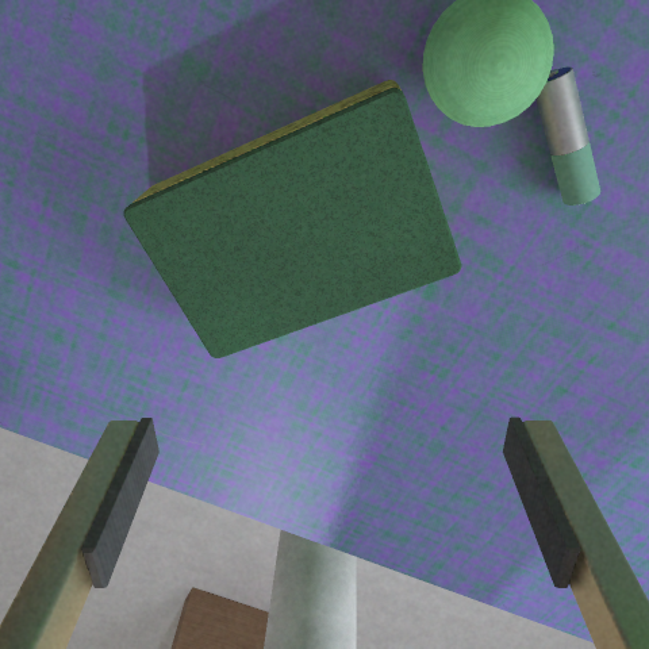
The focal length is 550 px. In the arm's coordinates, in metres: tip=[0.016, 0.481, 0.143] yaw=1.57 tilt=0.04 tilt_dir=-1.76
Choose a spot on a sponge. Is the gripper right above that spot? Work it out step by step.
Sponge: at (299, 223)
Going straight down, the gripper lands at: (341, 238)
Offset right in the image: about -0.016 m
Offset up in the image: about 0.006 m
Image right, in the arm's axes = (cos(yaw), sin(yaw)) = (cos(1.57), sin(1.57)) = (0.001, 1.000)
Image up, in the arm's axes = (-sin(yaw), cos(yaw)) = (-1.000, 0.001)
Move = offset right * image right + offset up * image up = -0.016 * (0.001, 1.000) + 0.006 * (-1.000, 0.001) = (-0.006, -0.016) m
New position = tip + move = (0.016, 0.481) + (-0.006, -0.016) = (0.010, 0.465) m
Distance to move = sqrt((-0.006)^2 + (-0.016)^2) = 0.017 m
Lined up (within 0.02 m)? 0.017 < 0.02, so yes
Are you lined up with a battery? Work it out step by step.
Battery: at (568, 138)
Going straight down, the gripper lands at: (341, 238)
Offset right in the image: about 0.085 m
Offset up in the image: about 0.034 m
Image right, in the arm's axes = (cos(yaw), sin(yaw)) = (cos(1.57), sin(1.57)) = (0.001, 1.000)
Image up, in the arm's axes = (-sin(yaw), cos(yaw)) = (-1.000, 0.001)
Move = offset right * image right + offset up * image up = 0.085 * (0.001, 1.000) + 0.034 * (-1.000, 0.001) = (-0.034, 0.085) m
New position = tip + move = (0.016, 0.481) + (-0.034, 0.085) = (-0.018, 0.566) m
Distance to move = sqrt((-0.034)^2 + 0.085^2) = 0.092 m
Lined up (within 0.02 m)? 0.092 >= 0.02, so no
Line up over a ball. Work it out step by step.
Ball: at (487, 60)
Going straight down, the gripper lands at: (341, 238)
Offset right in the image: about 0.045 m
Offset up in the image: about 0.062 m
Image right, in the arm's axes = (cos(yaw), sin(yaw)) = (cos(1.57), sin(1.57)) = (0.001, 1.000)
Image up, in the arm's axes = (-sin(yaw), cos(yaw)) = (-1.000, 0.001)
Move = offset right * image right + offset up * image up = 0.045 * (0.001, 1.000) + 0.062 * (-1.000, 0.001) = (-0.062, 0.045) m
New position = tip + move = (0.016, 0.481) + (-0.062, 0.045) = (-0.046, 0.526) m
Distance to move = sqrt((-0.062)^2 + 0.045^2) = 0.077 m
Lined up to begin with (within 0.02 m)? 0.077 >= 0.02, so no
